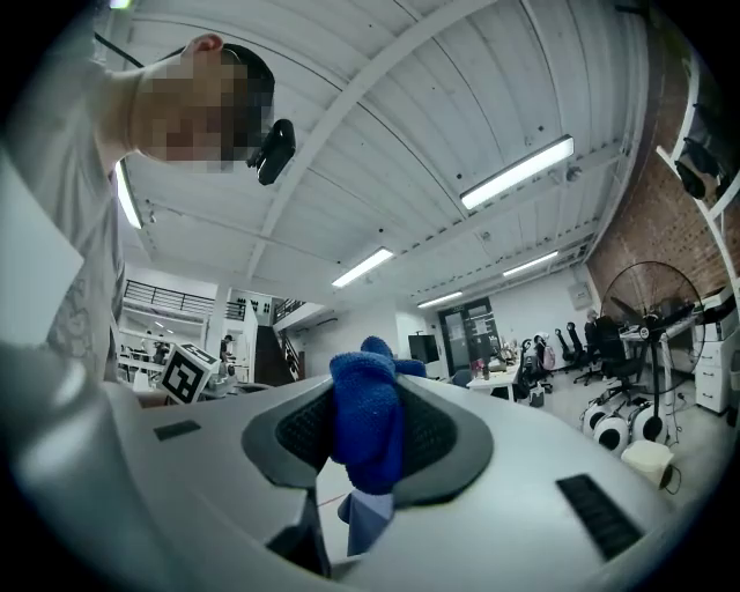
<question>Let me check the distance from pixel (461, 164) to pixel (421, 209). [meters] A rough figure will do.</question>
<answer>0.7</answer>
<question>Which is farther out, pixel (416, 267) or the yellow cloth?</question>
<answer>not in the image</answer>
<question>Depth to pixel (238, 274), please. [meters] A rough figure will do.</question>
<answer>3.0</answer>
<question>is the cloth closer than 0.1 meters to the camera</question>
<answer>yep</answer>
